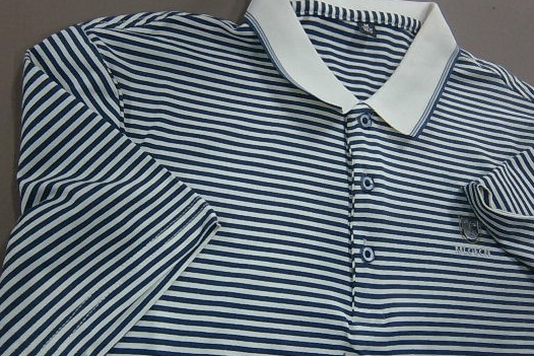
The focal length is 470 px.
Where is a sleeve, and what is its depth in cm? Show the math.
Location: (110, 226)
Edge pixels: (15, 226), (195, 255)
Apparent size = √((195 - 15)² + (255 - 226)²) = 182 px
True size ≈ 10.4 cm
Depth = focal length × true size / apparent size = 470 × 10.4 / 182 = 26.9 cm
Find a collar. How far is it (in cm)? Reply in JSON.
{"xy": [405, 99], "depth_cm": 37.0}
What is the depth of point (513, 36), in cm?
43.8
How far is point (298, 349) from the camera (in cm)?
29.6
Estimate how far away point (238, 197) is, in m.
0.31
